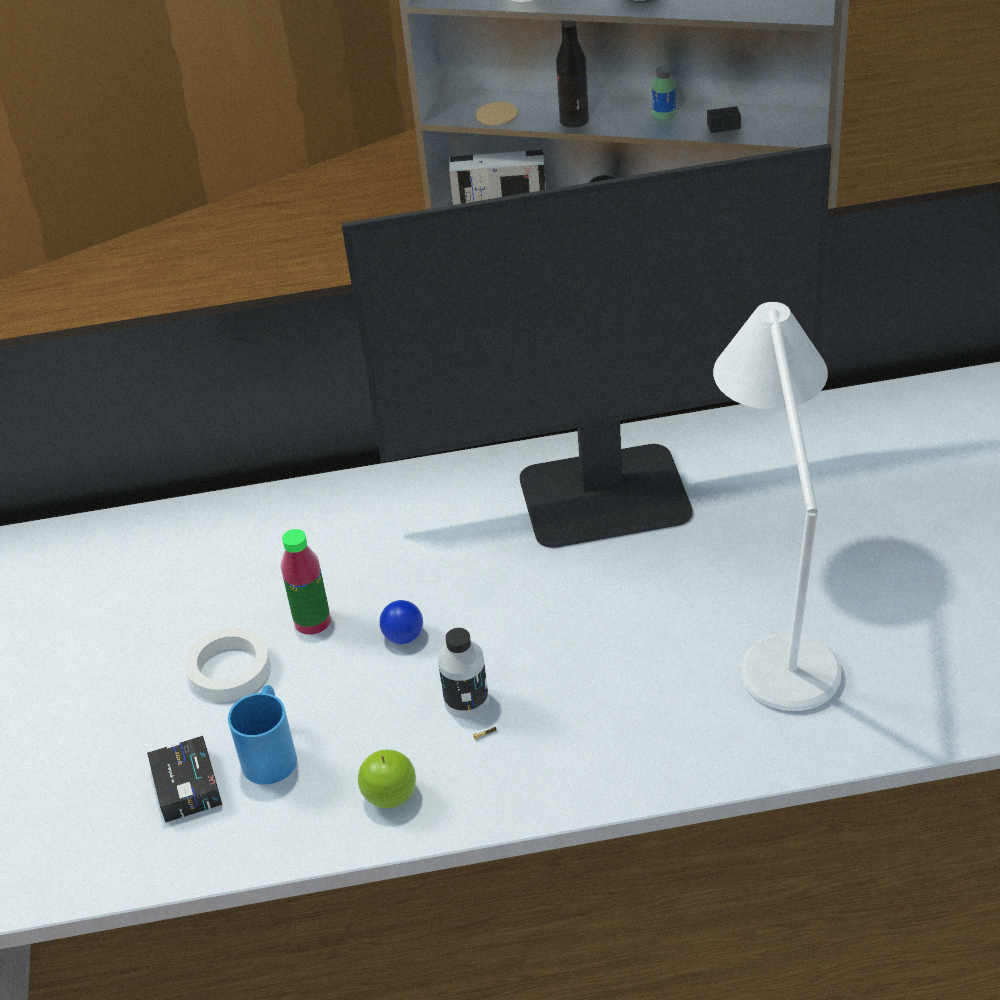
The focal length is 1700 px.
**Give me the range from the camera to the mug @ <262, 737>. Reply in plain English.**
1.99 metres from the camera.

**depth of the ball @ <401, 621>
Reply in plain English.**
About 2.16 metres from the camera.

**closer one? the monitor @ <582, 320> / point <659, 161>
Reply in plain English.**
The monitor @ <582, 320> is closest.

**If I'm looking through this camera, how far away is the bottle @ <463, 675>? Reply in plain English.**
Roughly 2.05 metres.

**What's the camera depth reading for point <316, 558>? Reply in plain English.**
2.17 metres, roughly.

**Compute the depth of point <169, 747> in camera coordinates. Reply in plain English.**
The camera is 2.07 metres from point <169, 747>.

